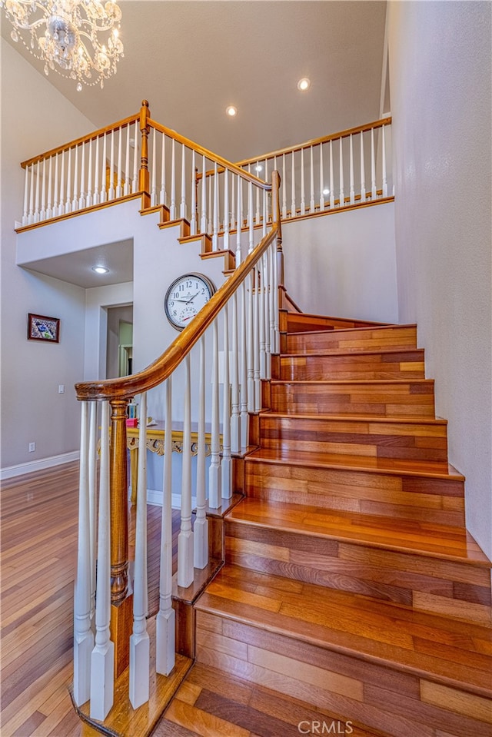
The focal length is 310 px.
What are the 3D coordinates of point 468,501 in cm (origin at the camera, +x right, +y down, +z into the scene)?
(83, 50, 114)

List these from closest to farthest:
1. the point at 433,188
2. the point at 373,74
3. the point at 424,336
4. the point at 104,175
1. the point at 433,188
2. the point at 424,336
3. the point at 104,175
4. the point at 373,74

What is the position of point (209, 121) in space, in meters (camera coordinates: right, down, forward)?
(-0.58, -3.90, 4.84)

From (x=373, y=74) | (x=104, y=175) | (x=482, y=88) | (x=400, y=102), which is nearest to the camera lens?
(x=482, y=88)

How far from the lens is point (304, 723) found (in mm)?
864

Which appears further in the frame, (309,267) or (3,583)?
(309,267)

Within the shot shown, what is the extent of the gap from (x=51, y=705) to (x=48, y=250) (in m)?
3.80

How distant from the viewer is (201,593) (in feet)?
3.63

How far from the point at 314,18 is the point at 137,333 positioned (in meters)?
4.07

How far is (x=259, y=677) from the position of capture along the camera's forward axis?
980mm

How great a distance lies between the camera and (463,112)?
1.12 metres

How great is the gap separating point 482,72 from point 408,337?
58.3 inches

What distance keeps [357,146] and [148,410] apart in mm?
4860

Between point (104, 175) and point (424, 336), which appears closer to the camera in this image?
point (424, 336)

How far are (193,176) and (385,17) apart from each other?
9.35 ft

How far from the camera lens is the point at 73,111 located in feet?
14.9

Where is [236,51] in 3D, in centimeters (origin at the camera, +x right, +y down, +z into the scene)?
(-12, -394, 382)

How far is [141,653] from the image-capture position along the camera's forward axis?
901 mm

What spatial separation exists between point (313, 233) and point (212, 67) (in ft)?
8.57

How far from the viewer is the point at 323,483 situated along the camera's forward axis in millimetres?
1388

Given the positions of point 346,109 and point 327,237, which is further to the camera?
point 346,109

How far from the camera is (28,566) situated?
182cm

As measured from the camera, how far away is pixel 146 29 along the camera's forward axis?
3.61m
